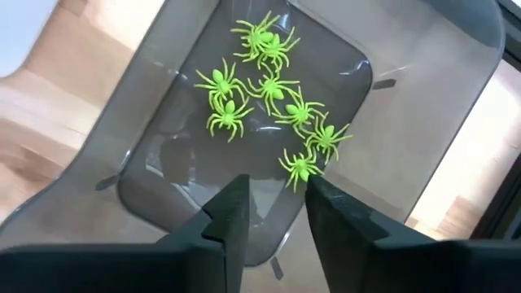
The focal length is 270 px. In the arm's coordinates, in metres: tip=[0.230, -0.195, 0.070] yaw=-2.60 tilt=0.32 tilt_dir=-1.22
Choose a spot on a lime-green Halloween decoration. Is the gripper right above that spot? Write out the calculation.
Lime-green Halloween decoration: pixel (301, 167)
Where the gripper would land: (268, 167)
Error right in the image ≈ 0.024 m
Error up in the image ≈ 0.001 m
Image right, in the arm's axes = (cos(yaw), sin(yaw)) = (cos(-2.60), sin(-2.60)) = (-0.857, -0.516)
Image up, in the arm's axes = (-sin(yaw), cos(yaw)) = (0.516, -0.857)
Move = error right × image right + error up × image up = 0.024 × (-0.857, -0.516) + 0.001 × (0.516, -0.857) = (-0.020, -0.013) m
New position = tip + move = (0.230, -0.195) + (-0.020, -0.013) = (0.210, -0.208) m
Distance to move = √((-0.020)² + (-0.013)²) = 0.024 m
Lined up (within 0.02 m)? 0.024 ≥ 0.02, so no
